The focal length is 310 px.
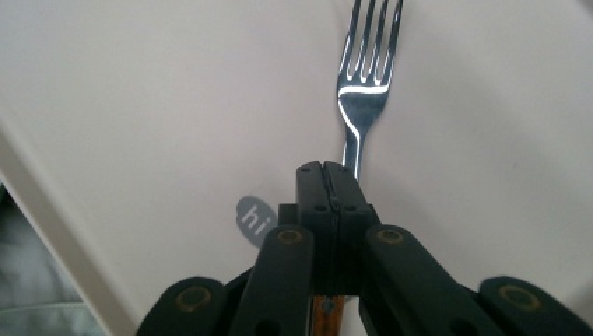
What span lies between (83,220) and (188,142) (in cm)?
6.9

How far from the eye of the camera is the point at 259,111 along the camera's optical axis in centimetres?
15.0

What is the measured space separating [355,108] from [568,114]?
0.308 ft

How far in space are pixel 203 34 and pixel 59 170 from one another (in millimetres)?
105

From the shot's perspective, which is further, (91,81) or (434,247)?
(91,81)

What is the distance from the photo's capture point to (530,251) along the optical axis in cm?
13.5

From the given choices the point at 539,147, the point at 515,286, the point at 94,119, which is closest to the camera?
the point at 515,286

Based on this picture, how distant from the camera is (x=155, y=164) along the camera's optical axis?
0.508ft

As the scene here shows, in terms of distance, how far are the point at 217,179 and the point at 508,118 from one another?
140 mm

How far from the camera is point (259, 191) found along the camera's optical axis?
0.149m

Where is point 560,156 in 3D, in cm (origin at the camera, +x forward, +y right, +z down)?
(13.5, 11.8, -0.5)

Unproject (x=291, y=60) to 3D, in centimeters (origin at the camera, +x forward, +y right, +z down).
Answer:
(14.9, -0.2, -5.2)

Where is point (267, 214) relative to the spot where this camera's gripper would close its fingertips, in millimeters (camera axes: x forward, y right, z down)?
(36, -22, 16)

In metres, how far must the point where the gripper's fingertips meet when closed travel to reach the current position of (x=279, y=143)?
0.044

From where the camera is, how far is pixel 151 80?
157 millimetres

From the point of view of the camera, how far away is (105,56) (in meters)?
0.160

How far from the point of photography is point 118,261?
15.5 centimetres

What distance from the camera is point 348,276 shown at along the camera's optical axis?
0.255 ft

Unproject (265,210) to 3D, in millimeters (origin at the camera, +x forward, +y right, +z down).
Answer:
(148, -15, 21)

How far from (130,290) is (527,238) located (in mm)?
191

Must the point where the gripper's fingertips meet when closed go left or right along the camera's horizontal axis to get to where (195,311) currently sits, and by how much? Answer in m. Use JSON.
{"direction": "left", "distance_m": 0.026}

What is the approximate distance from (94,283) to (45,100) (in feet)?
0.332

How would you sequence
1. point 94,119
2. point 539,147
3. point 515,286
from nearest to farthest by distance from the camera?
1. point 515,286
2. point 539,147
3. point 94,119

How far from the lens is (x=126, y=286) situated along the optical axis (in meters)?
0.154

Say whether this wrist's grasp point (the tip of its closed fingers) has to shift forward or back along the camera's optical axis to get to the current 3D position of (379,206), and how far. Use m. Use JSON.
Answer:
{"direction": "forward", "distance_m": 0.030}

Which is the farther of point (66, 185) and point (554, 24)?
point (66, 185)
